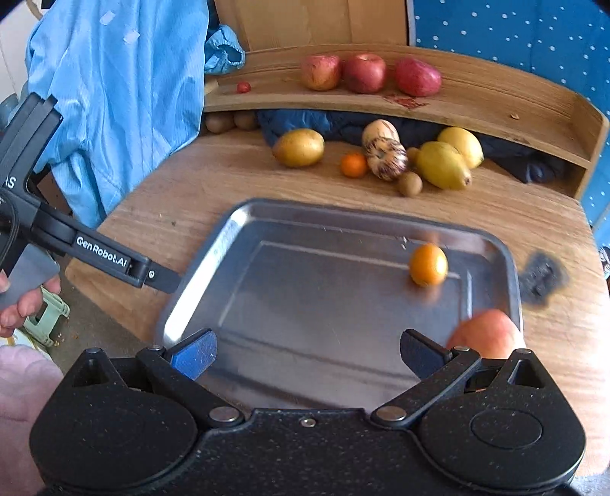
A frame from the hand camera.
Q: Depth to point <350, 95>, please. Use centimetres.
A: 36.0
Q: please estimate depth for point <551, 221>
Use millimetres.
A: 237
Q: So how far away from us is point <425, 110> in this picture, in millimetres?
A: 305
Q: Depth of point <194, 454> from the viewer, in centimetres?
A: 4.2
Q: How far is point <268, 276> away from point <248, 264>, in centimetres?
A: 2.8
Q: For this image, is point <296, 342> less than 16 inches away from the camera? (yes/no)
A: yes
